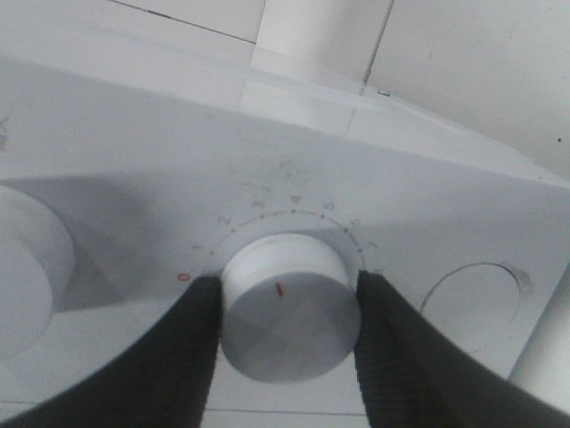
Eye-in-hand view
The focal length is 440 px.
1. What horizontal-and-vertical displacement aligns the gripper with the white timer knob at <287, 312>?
Lining up the fingers on the white timer knob at <287, 312> means moving them 0 millimeters right and 8 millimeters up.
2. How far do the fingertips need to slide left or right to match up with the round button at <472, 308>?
Laterally, the round button at <472, 308> lies away from the gripper tips by 60 millimeters right.
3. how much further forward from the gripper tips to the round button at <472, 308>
The along-axis distance from the fingertips to the round button at <472, 308> works out to 19 millimeters.
